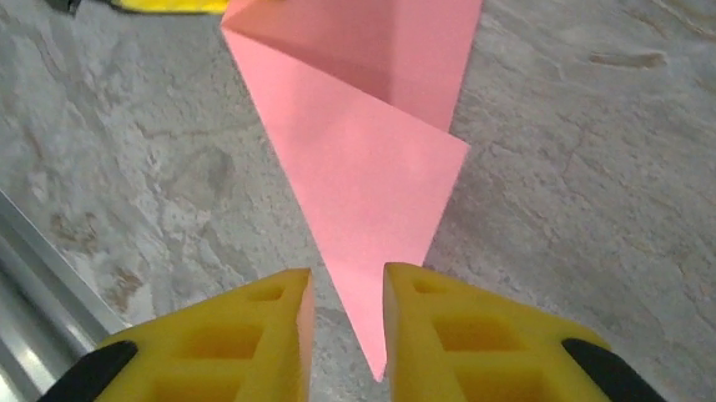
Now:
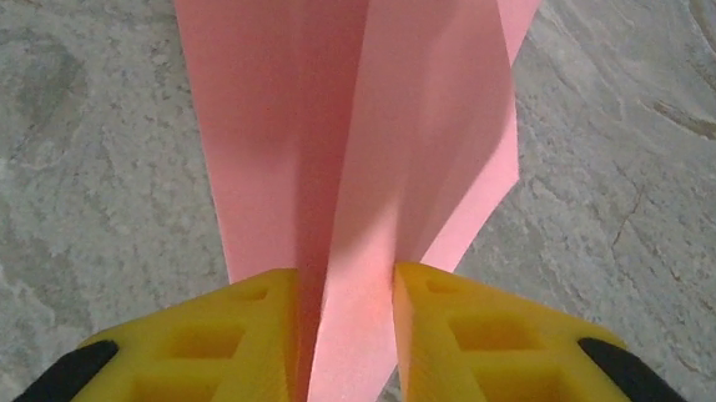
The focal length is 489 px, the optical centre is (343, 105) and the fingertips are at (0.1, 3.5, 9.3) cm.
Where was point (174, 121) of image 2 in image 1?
[274, 172]
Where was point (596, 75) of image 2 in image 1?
[534, 53]
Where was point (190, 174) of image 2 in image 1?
[286, 196]
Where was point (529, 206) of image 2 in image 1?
[491, 164]
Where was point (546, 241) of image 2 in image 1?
[507, 184]
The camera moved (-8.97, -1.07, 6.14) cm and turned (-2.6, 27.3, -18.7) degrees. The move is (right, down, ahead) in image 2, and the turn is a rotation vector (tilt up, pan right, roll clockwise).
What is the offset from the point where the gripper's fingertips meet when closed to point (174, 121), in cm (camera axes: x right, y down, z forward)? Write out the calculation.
Match in image 1: (274, 172)
Lens distortion: small
With the camera's turn undone = (274, 172) rotated by (2.6, -27.3, 18.7) degrees = (-18, 87)
Parallax in x = -18 - 174 = -192 px
Pixels from centre = -18 - 343 = -361 px
Depth = (focal length × move right - pixels from centre × move ahead) / parallax = (489 × (-8.97) - (-361) × 6.14) / (-192) = (-4386.33 - (-2216.54)) / (-192) = -2169.79 / (-192) = 11.3 cm
Right of the camera = (x - centre x) × depth / focal length = (174 - 343) × 11.3 / 489 = -3.9 cm
Down from the camera = (y - centre y) × depth / focal length = (121 - 105) × 11.3 / 489 = 0.4 cm
Offset = (right, down, depth) - fingertips = (-3.9, 0.4, 11.3) - (0.1, 3.5, 9.3) = (-4.0, -3.1, 2.0) cm
Would the fingertips close on that exact spot? no
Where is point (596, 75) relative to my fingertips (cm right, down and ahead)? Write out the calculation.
Match in image 1: (534, 53)
Lens distortion: small
With the camera's turn undone = (534, 53) rotated by (2.6, -27.3, 18.7) degrees = (306, 58)
Parallax in x = 306 - 596 = -290 px
Pixels from centre = 306 - 343 = -37 px
Depth = (focal length × move right - pixels from centre × move ahead) / parallax = (489 × (-8.97) - (-37) × 6.14) / (-290) = (-4386.33 - (-227.18)) / (-290) = -4159.15 / (-290) = 14.3 cm
Right of the camera = (x - centre x) × depth / focal length = (596 - 343) × 14.3 / 489 = 7.4 cm
Down from the camera = (y - centre y) × depth / focal length = (75 - 105) × 14.3 / 489 = -0.9 cm
Offset = (right, down, depth) - fingertips = (7.4, -0.9, 14.3) - (0.1, 3.5, 9.3) = (7.3, -4.4, 5.0) cm
Would the fingertips close on that exact spot? no
